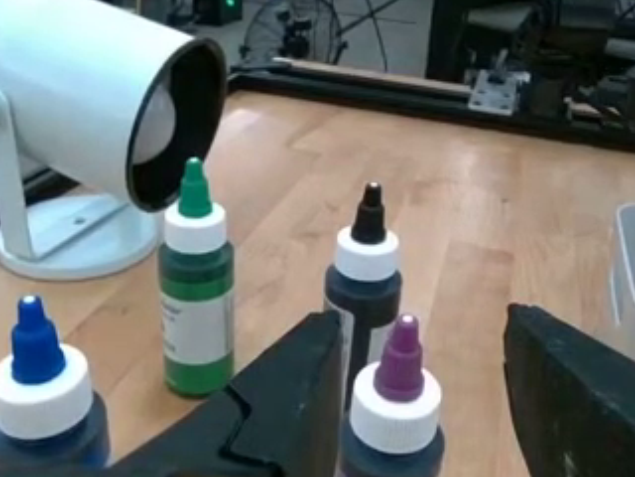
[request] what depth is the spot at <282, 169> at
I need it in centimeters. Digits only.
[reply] 57.9
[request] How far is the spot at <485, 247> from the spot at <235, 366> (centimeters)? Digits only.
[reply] 22.2
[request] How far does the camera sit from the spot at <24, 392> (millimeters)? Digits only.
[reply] 191
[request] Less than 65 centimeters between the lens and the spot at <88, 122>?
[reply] Yes.
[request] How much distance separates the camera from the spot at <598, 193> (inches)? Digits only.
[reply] 22.6
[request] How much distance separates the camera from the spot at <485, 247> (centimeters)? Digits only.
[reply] 47.5
